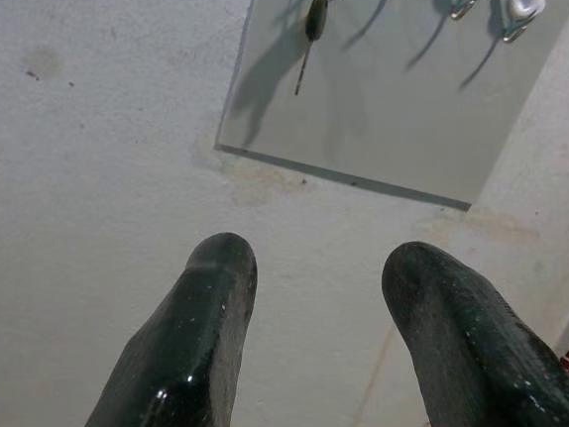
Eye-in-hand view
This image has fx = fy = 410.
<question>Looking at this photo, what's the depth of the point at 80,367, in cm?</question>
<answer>43.1 cm.</answer>
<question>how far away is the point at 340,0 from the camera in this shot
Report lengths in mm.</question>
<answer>336 mm.</answer>
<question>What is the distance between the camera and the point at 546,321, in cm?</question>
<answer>59.5 cm.</answer>
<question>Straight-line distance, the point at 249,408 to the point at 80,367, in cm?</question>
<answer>21.3 cm.</answer>
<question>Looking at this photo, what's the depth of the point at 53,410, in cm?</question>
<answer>44.5 cm.</answer>
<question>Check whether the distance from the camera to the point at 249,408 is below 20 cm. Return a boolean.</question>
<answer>False</answer>
